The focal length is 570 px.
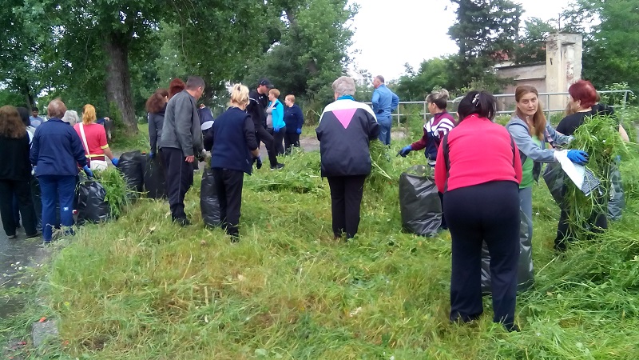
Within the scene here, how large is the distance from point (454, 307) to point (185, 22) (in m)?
15.2

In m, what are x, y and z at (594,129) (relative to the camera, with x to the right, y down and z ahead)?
(2.06, -0.38, 4.24)

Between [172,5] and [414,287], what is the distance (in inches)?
566

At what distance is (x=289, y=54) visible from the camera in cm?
2769

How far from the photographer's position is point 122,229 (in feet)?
20.0

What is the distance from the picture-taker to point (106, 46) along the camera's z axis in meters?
17.0

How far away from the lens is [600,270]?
12.9 ft

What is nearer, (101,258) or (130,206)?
(101,258)

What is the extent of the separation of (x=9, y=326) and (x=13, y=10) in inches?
455

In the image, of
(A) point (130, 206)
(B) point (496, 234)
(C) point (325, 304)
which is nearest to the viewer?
(B) point (496, 234)

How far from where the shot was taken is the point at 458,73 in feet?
91.2

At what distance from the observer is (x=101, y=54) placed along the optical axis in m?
16.6

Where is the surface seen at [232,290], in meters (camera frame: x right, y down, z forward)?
(-0.67, 0.85, 4.38)

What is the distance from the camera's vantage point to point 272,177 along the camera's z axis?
333 inches

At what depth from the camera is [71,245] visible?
566 cm

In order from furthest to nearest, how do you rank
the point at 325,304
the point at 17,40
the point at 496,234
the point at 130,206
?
the point at 17,40 → the point at 130,206 → the point at 325,304 → the point at 496,234

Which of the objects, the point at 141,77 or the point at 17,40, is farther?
the point at 141,77

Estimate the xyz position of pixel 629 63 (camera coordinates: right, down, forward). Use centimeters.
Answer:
(1546, -580, 2834)

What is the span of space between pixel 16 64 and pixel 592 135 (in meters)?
22.4

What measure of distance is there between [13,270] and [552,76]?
23688mm

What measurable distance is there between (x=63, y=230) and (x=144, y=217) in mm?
880

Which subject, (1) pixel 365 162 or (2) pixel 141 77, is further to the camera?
(2) pixel 141 77

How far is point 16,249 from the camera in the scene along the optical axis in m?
6.57
